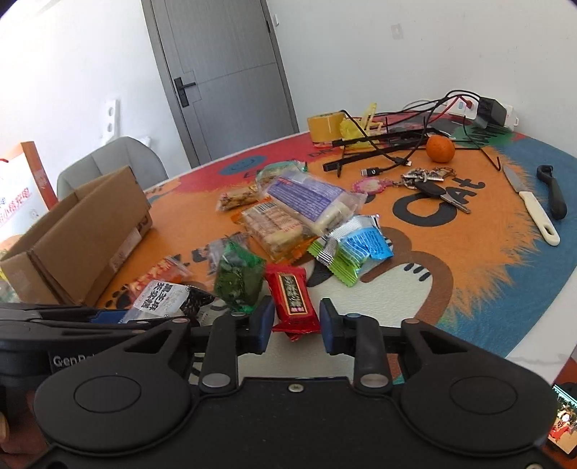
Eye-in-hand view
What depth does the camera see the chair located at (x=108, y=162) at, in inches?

approximately 33.5 inches

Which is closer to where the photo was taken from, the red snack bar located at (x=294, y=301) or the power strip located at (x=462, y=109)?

the red snack bar

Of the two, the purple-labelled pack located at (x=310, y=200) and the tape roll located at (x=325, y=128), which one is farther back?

the tape roll

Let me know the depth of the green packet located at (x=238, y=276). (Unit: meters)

approximately 0.164 meters

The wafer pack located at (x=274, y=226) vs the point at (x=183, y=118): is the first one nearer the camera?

yes

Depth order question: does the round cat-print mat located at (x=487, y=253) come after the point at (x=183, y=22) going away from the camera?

no

